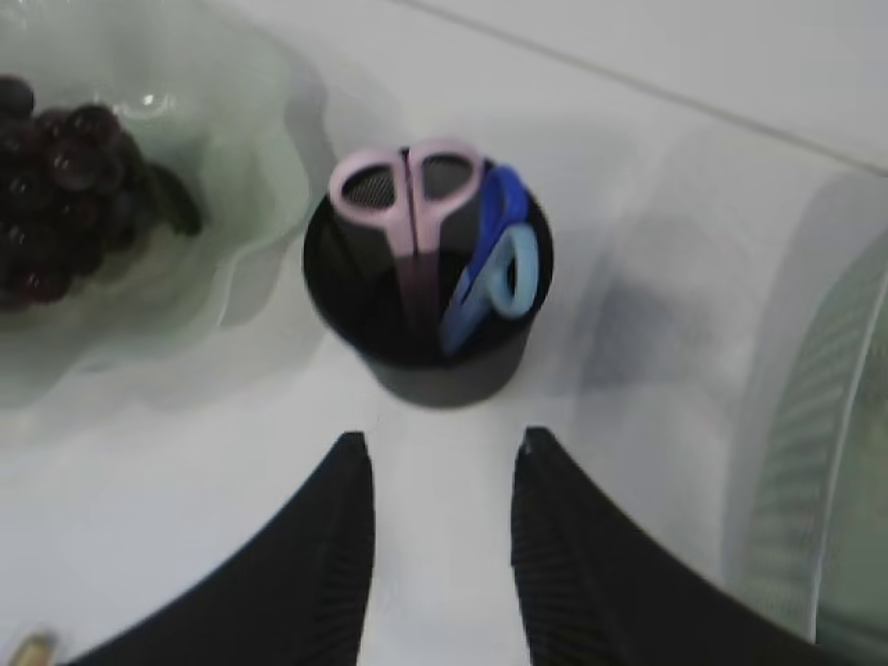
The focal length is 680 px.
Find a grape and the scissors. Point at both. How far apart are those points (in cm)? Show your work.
Grape: pixel (75, 165), depth ~ 25.0 cm
Scissors: pixel (411, 222), depth ~ 24.3 cm
Gap in the image plane ~ 12.4 cm
Depth gap = 25.0 - 24.3 = 0.7 cm
Straight-line distance = sqrt(gap in the image plane**2 + depth gap**2) = sqrt(12.4**2 + 0.7**2) = 12.4 cm
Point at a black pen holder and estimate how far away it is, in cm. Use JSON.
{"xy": [347, 257], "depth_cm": 25.1}
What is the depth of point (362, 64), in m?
0.37
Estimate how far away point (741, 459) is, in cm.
29.6
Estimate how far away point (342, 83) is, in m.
0.37
